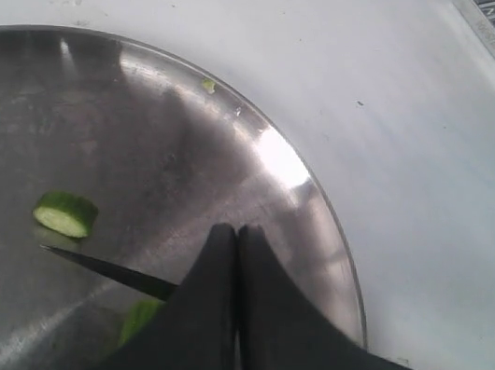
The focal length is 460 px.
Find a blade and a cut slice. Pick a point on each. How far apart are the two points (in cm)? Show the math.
Blade: pixel (112, 271), depth ≈ 21.0 cm
Cut slice: pixel (65, 215), depth ≈ 19.3 cm
Offset in the image plane ≈ 3.2 cm
Depth offset = 21.0 - 19.3 = 1.7 cm
Straight-line distance = √(offset in the image plane² + depth offset²) = √(3.2² + 1.7²) = 3.6 cm
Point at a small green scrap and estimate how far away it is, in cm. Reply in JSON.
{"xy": [209, 85], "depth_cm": 26.9}
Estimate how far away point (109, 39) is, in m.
0.258
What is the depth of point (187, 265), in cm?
22.6
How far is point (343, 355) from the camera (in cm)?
6.4
